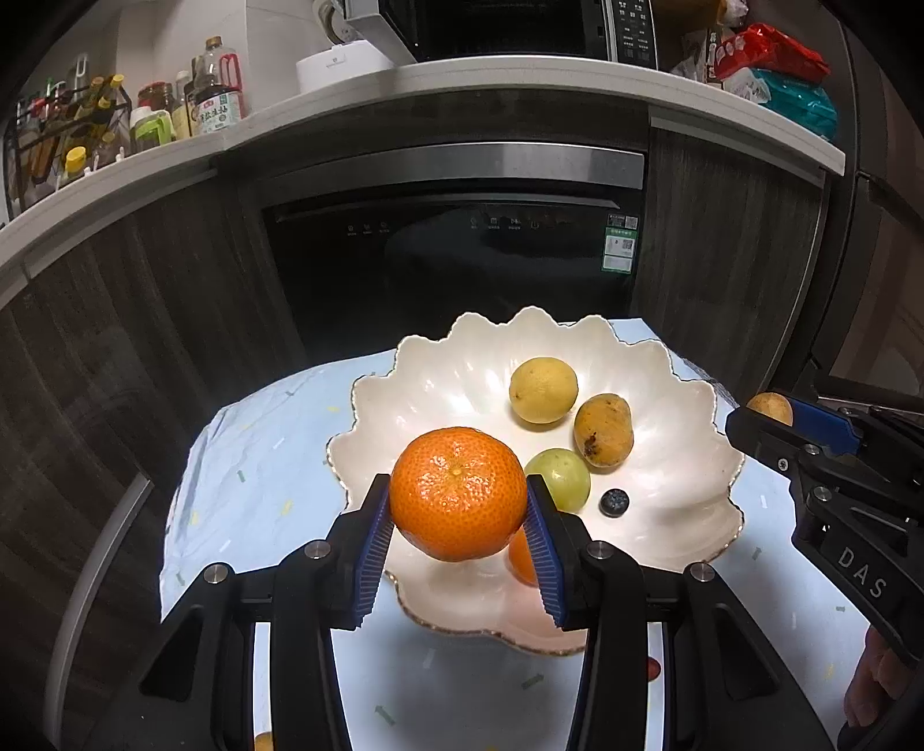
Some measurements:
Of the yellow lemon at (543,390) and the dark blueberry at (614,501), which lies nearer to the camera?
The dark blueberry
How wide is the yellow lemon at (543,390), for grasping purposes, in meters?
Roughly 0.056 m
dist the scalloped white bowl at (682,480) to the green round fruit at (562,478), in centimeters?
Roughly 10.4 cm
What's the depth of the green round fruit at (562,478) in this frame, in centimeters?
Roughly 21.0 cm
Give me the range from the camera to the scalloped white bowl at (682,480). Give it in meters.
Roughly 0.222 m
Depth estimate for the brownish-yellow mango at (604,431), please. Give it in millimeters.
Roughly 242 mm
